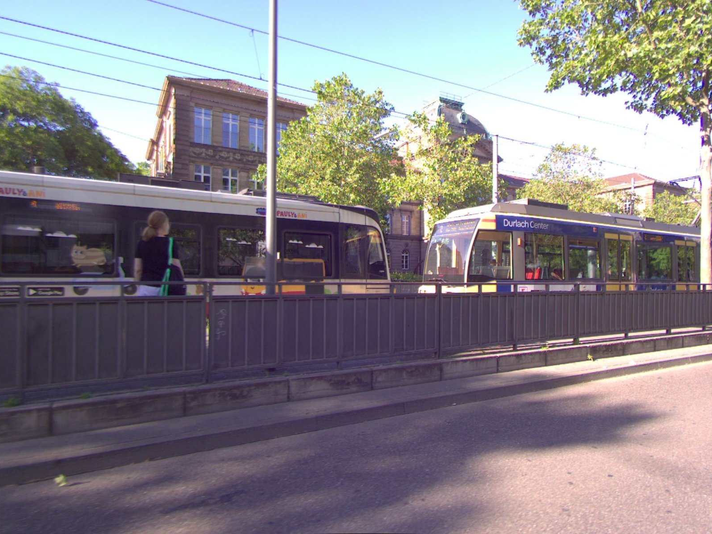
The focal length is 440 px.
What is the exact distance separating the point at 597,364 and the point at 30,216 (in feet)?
35.9

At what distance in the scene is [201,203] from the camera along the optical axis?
10.8 meters

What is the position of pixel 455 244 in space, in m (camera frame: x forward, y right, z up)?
(13.75, 3.16, 0.68)

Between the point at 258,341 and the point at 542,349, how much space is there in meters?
4.29

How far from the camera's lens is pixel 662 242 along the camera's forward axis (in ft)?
50.3

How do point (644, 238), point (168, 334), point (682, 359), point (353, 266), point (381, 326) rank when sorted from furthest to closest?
point (644, 238) > point (353, 266) > point (682, 359) > point (381, 326) > point (168, 334)

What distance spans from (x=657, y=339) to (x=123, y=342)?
28.4 ft

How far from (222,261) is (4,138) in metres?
23.4

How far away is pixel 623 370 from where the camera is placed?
6.54 meters

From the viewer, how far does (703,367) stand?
7024mm

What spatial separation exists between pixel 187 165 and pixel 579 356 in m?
34.6

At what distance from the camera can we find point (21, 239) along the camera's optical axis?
9.12m

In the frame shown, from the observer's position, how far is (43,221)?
1125cm

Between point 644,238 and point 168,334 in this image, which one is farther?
point 644,238

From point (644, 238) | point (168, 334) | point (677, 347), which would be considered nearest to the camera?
point (168, 334)

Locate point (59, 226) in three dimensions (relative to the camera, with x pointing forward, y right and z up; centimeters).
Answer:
(1132, -746, 99)

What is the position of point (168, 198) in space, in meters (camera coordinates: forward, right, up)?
(10.45, -4.39, 1.53)

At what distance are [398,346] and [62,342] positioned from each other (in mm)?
3363

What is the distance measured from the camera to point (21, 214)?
9.12 m

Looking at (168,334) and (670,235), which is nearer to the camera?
(168,334)

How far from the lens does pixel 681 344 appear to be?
8.27 m

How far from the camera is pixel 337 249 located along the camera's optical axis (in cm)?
1278

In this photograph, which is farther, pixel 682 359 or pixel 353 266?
pixel 353 266
